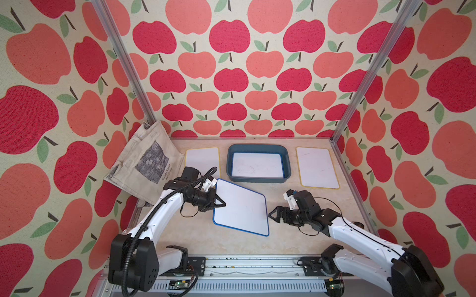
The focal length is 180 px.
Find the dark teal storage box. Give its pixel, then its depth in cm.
(282, 149), 108.6 cm
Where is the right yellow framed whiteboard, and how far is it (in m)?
(316, 169), 1.068 m
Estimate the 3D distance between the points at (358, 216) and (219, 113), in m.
0.935
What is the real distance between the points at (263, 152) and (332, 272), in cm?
68.6
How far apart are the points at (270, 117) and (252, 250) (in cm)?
76.3
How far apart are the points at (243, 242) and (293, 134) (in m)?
0.787
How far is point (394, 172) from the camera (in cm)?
78.6
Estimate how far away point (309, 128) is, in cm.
122.2
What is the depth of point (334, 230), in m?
0.564
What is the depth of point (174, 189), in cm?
57.9
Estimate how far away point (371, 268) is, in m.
0.523
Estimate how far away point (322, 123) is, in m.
1.181
